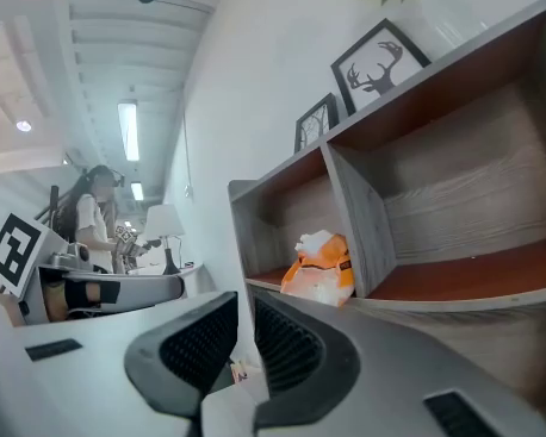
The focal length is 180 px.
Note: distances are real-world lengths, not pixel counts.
As the crow flies, point <414, 257> to point <287, 183> is 27.8 cm.
Point <287, 183> appears at a camera distance of 39.3 cm.
In camera coordinates, point <359, 197> has a depth of 24.1 cm.
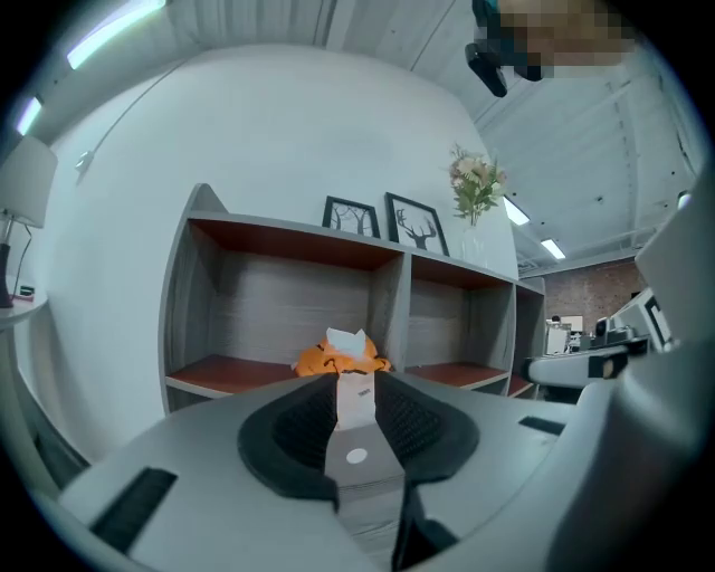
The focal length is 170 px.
As the crow flies, point <451, 280> to point <458, 247> is 14.6 cm.
Point <215, 275> appears at a camera distance of 24.9 cm.
In camera coordinates, point <497, 353> has a depth of 32.2 cm.
